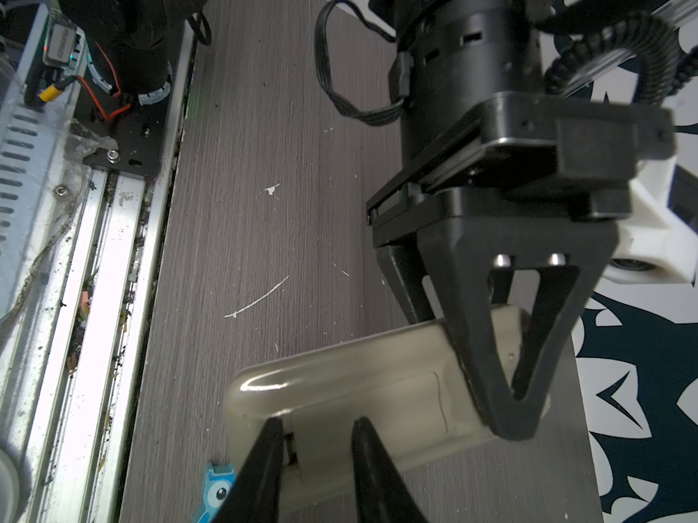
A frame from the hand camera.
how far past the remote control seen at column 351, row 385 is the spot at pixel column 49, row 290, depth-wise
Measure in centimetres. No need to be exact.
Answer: The spot at pixel column 49, row 290 sits 10 centimeters further back.
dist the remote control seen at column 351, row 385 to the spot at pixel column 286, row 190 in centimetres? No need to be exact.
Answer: I'd say 28 centimeters.
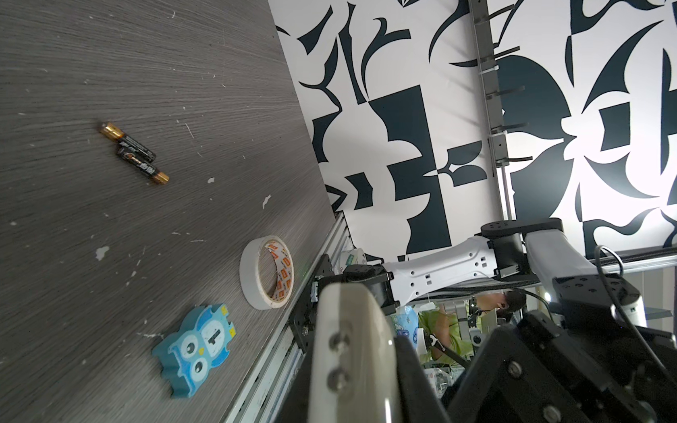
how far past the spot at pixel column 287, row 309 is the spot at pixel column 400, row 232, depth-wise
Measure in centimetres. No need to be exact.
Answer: The spot at pixel column 400, row 232 sits 34 centimeters further back.
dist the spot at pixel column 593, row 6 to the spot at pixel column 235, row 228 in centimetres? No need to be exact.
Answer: I'd say 80 centimeters.
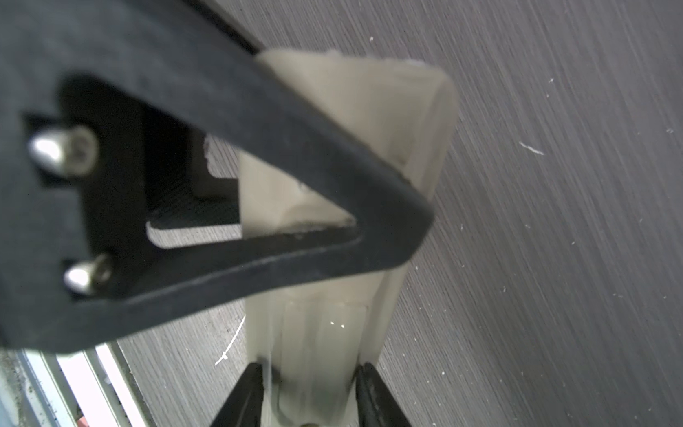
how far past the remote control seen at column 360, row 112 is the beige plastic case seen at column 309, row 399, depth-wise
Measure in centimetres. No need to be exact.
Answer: The beige plastic case seen at column 309, row 399 sits 3 centimeters further back.
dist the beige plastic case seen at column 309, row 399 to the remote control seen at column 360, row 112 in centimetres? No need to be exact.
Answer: I'd say 9 centimeters.
